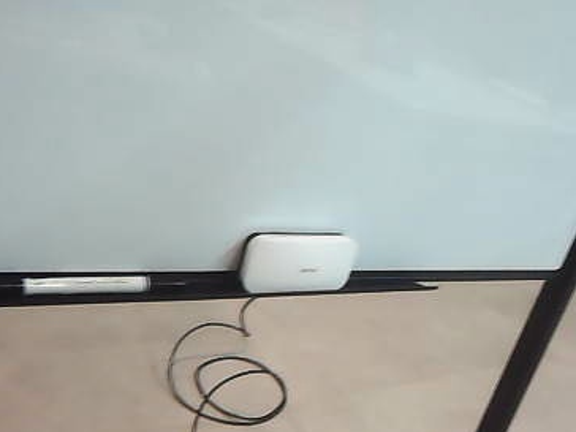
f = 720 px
Range to the spot at <51, 352>?
a: 1.7 m b: 0.9 m c: 3.2 m
Answer: a: 1.7 m
What's the z-distance of the spot at <383, 40> from the camera?
a: 1.0 m b: 0.5 m c: 1.4 m d: 0.7 m
Answer: d: 0.7 m
Okay, how far behind the spot at <197, 394> does the spot at <553, 393> sit?
a: 0.8 m b: 0.5 m c: 0.3 m d: 0.1 m
Answer: b: 0.5 m
